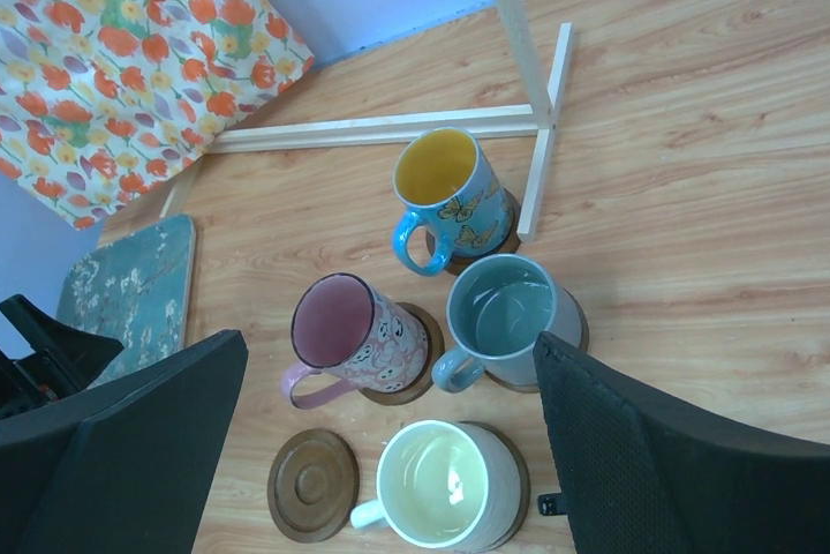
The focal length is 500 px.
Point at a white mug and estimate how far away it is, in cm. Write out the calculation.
Location: (439, 504)
Endpoints: (378, 466), (519, 506)
Size in the image = √((519 - 378)² + (506 - 466)²) = 147 px
Physical size ≈ 11.9 cm
Depth = focal length · physical size / size in the image = 500 · 11.9 / 147 = 40.5 cm
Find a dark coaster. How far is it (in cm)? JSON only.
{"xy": [389, 398], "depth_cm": 50.9}
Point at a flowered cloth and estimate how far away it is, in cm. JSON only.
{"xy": [87, 89], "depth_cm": 64.1}
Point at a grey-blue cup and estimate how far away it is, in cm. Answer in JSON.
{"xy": [507, 302], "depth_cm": 47.6}
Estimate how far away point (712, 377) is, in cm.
39.6
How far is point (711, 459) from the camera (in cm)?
6.2
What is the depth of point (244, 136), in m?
0.76
